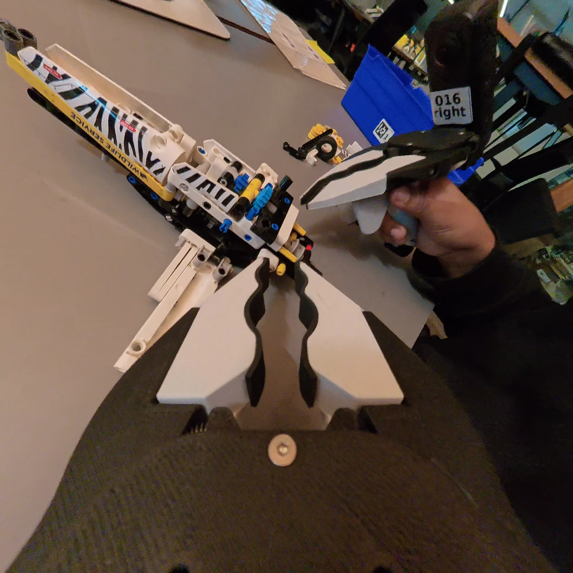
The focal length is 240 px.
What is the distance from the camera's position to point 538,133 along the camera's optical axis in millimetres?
3844

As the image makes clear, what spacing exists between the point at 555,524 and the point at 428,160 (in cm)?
25.1

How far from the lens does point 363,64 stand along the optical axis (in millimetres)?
483

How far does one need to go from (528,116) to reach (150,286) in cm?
321.0

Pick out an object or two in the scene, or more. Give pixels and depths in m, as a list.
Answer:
- blue bin [384,99]: 0.472 m
- grey table [62,248]: 0.138 m
- yellow pin [280,269]: 0.168 m

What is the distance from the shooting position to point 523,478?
16.6 cm

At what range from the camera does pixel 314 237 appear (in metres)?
0.262

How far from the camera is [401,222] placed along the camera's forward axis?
0.251 meters

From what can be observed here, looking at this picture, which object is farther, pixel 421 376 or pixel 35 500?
pixel 35 500

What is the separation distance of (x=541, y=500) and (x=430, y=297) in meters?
0.228

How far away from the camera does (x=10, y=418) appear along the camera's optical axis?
0.328ft

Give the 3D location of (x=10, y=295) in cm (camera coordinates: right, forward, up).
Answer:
(-13.5, 11.8, -0.4)

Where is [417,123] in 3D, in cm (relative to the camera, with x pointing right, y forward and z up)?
(24.0, 44.1, 30.0)

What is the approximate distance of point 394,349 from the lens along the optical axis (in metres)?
0.078

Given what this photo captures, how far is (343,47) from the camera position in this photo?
2.038 m

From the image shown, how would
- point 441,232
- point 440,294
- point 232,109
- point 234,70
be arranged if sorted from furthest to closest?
point 234,70 > point 440,294 > point 232,109 > point 441,232

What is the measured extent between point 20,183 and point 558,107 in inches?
74.46
